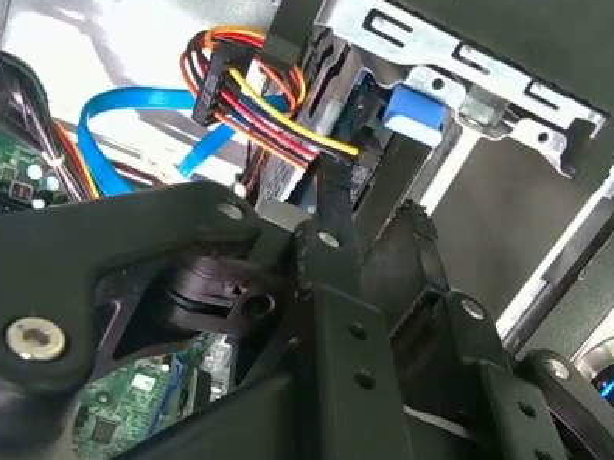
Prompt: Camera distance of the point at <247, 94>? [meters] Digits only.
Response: 0.173

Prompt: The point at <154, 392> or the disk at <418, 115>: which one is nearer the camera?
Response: disk at <418, 115>

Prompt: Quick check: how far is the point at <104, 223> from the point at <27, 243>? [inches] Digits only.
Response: 0.5

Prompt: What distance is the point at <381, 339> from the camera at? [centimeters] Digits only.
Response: 9.1

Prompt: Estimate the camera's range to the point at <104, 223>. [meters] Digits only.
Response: 0.091

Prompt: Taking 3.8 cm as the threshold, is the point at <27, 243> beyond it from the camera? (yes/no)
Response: yes

